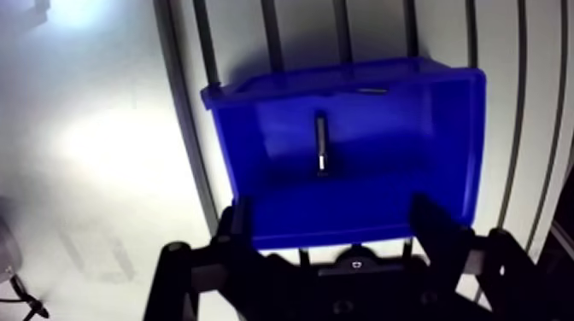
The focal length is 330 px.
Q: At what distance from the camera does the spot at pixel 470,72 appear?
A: The distance from the camera to the spot at pixel 470,72 is 14.6 centimeters.
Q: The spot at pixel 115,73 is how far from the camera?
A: The spot at pixel 115,73 sits 23.4 centimeters from the camera.
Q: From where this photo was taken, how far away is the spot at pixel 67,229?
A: From where the picture was taken, the spot at pixel 67,229 is about 31.8 centimeters away.
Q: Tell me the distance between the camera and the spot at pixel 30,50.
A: Relative to the camera, the spot at pixel 30,50 sits at a depth of 23.1 centimeters.
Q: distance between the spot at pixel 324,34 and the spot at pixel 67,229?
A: The Euclidean distance from the spot at pixel 324,34 to the spot at pixel 67,229 measures 33.7 centimeters.
